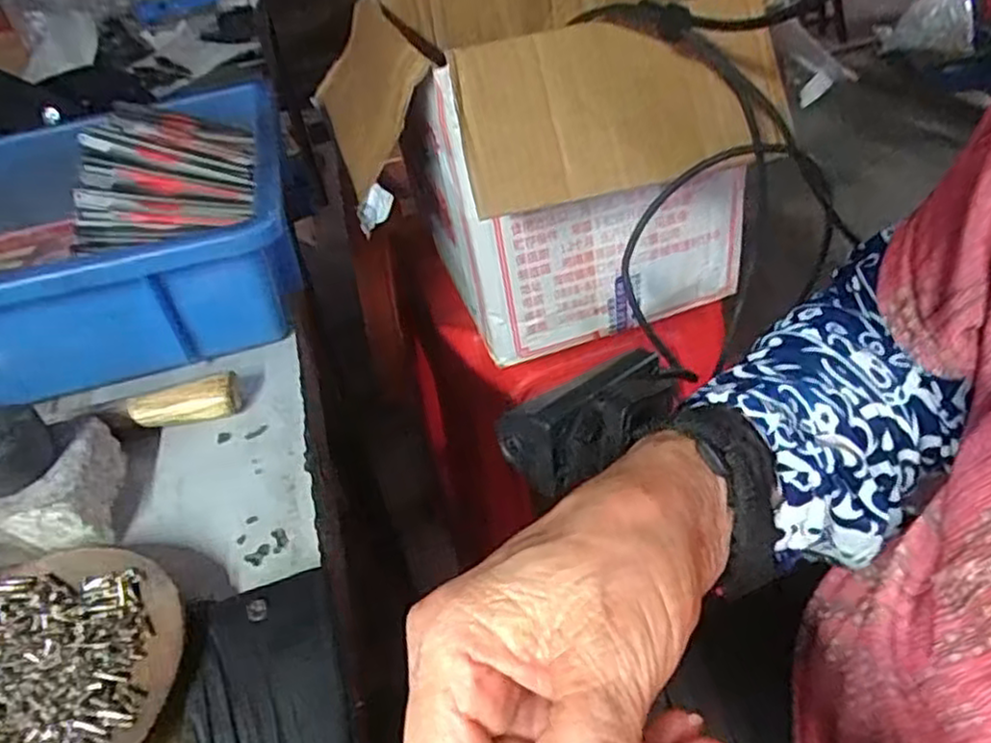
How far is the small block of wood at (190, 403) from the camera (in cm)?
35.5
